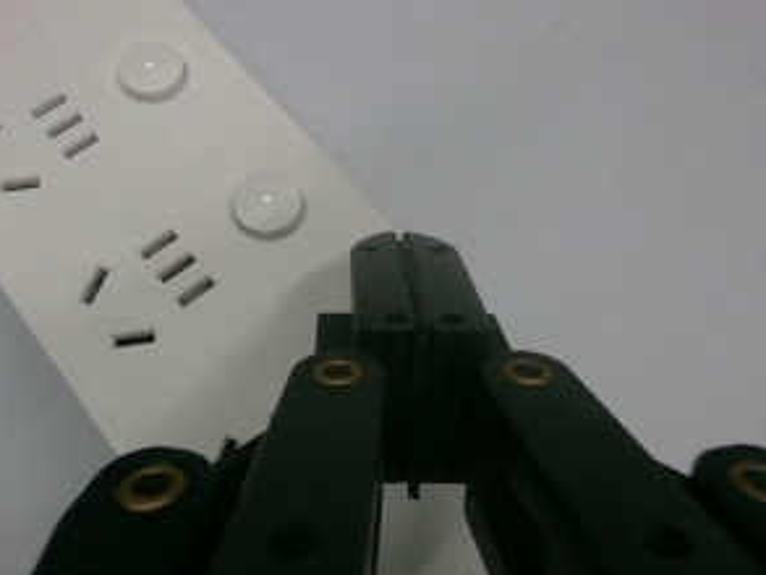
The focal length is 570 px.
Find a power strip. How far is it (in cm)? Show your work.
Location: (163, 218)
Endpoints: (0, 283), (269, 98)
Apparent span = √((269 - 0)² + (283 - 98)²) = 326 px
Real span ≈ 6.7 cm
Depth = focal length × real span / apparent span = 570 × 6.7 / 326 = 11.7 cm
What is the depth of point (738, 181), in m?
0.160
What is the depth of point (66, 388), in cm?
13.2
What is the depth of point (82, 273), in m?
0.110
